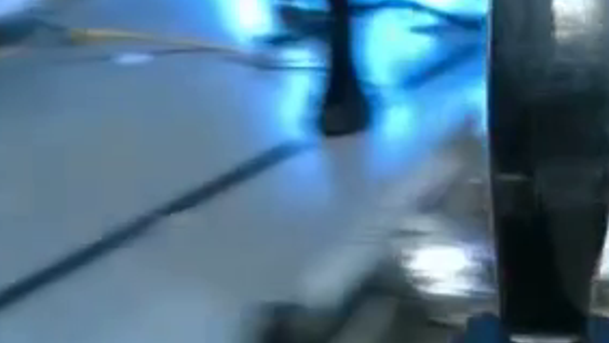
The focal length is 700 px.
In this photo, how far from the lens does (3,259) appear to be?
1.875 metres

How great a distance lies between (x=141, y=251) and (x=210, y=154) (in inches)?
19.01

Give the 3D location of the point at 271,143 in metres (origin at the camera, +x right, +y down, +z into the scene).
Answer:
(-0.093, -0.086, 2.311)

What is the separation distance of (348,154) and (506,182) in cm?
212.3

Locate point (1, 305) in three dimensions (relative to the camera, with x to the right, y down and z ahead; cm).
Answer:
(-67.3, 31.0, 174.0)

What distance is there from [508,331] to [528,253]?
12mm

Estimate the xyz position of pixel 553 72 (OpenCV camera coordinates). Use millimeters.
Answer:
(29, -12, 78)

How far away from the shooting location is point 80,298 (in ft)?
5.692

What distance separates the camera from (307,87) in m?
2.638

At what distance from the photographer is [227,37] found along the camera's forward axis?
3.025 metres

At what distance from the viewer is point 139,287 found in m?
1.747

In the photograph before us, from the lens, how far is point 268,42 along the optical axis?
2969mm

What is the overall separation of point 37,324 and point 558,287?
1.728 meters

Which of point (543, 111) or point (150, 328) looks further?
point (150, 328)

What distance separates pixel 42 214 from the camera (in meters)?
2.028

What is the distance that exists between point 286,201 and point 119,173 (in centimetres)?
51.8

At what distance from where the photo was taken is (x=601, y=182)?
80 millimetres

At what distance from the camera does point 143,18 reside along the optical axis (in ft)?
10.576
